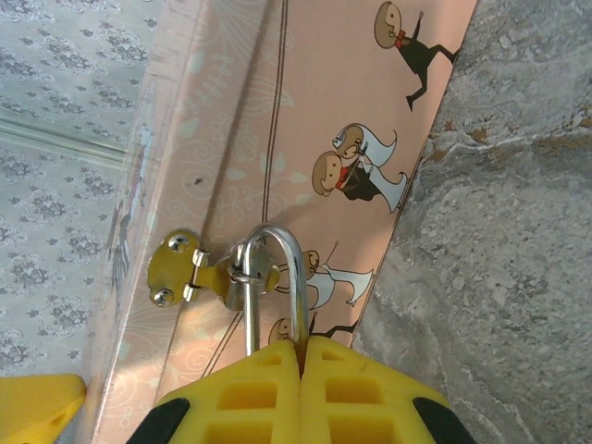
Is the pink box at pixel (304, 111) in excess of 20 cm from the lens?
No
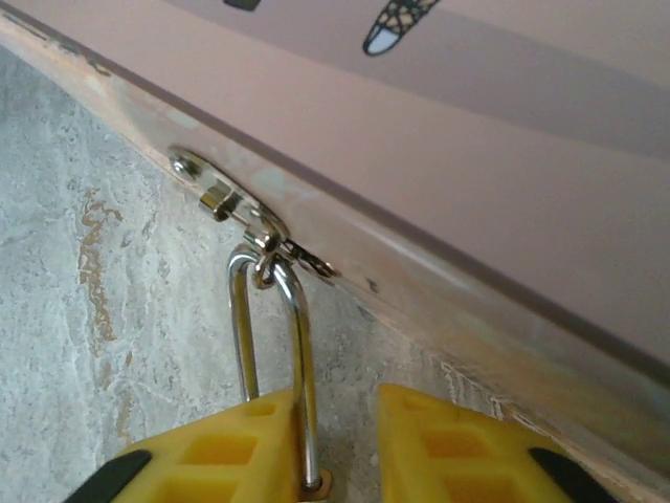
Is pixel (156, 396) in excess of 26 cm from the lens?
No
